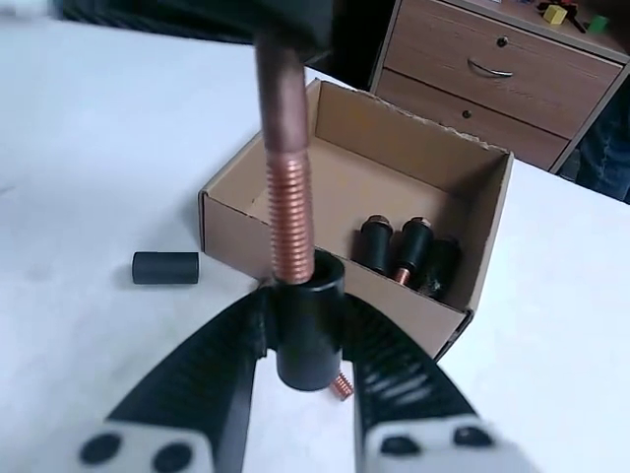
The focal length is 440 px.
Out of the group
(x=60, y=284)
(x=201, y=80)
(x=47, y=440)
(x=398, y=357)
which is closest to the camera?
(x=398, y=357)

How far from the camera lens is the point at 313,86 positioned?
0.33m

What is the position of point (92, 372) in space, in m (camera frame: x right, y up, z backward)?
(-0.111, -0.065, -0.214)

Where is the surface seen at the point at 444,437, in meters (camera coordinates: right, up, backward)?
(0.022, -0.037, -0.082)

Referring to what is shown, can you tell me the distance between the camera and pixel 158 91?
38.6cm

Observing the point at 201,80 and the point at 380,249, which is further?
the point at 201,80

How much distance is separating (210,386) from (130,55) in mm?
414

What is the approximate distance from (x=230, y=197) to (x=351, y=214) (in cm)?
9.1

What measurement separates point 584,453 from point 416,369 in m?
0.19

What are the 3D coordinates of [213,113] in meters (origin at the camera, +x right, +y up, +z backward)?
(-0.094, 0.104, -0.378)

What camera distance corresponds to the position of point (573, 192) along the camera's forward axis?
0.39m

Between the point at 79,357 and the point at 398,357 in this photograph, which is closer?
the point at 398,357

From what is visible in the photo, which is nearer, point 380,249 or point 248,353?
point 248,353

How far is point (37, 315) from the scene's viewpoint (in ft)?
0.75

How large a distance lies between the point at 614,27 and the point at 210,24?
1180 millimetres

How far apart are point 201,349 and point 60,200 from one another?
230 millimetres

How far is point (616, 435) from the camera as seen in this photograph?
0.782 ft

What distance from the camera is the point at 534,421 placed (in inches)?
9.32

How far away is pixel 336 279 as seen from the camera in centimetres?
12.1

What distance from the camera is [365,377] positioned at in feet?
0.33

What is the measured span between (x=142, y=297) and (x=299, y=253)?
0.17 m

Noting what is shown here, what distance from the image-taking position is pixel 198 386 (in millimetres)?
94

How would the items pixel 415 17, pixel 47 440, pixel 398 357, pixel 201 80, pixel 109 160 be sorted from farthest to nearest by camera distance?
pixel 415 17, pixel 201 80, pixel 109 160, pixel 47 440, pixel 398 357
